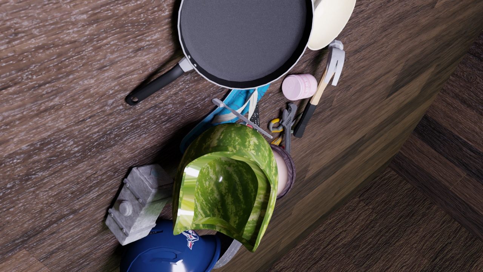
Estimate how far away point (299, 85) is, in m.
0.894
